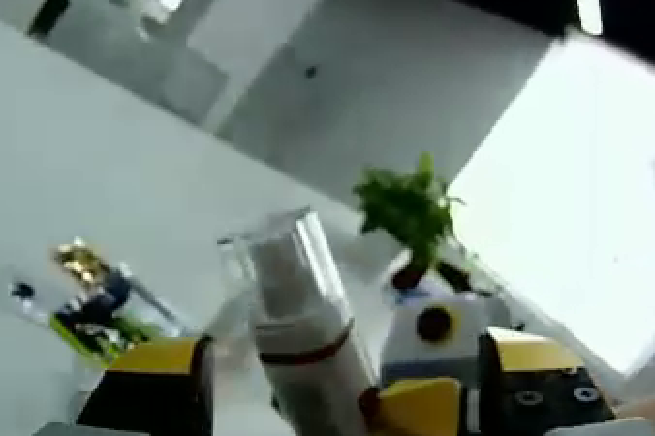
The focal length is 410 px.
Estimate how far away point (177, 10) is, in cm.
282.8
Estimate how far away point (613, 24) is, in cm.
236.4
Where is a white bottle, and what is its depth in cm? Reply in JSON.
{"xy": [318, 369], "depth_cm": 10.8}
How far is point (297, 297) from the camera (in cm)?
11.0
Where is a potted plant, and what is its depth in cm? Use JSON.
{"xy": [407, 208], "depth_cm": 119.5}
